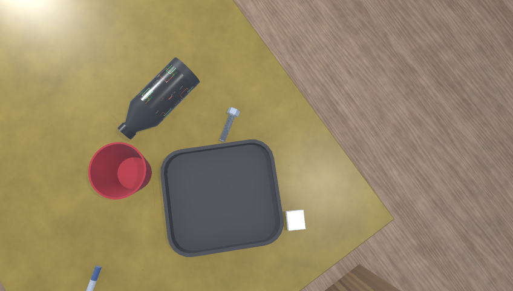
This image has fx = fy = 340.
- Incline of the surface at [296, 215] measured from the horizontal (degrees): 0
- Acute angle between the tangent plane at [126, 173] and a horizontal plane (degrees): 0
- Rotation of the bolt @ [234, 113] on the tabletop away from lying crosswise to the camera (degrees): 69
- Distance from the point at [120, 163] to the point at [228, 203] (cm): 20.7
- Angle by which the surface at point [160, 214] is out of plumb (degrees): 90
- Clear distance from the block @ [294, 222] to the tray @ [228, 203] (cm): 0.7
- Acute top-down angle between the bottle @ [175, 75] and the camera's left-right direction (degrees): 48
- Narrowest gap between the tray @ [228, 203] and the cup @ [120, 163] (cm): 1.8
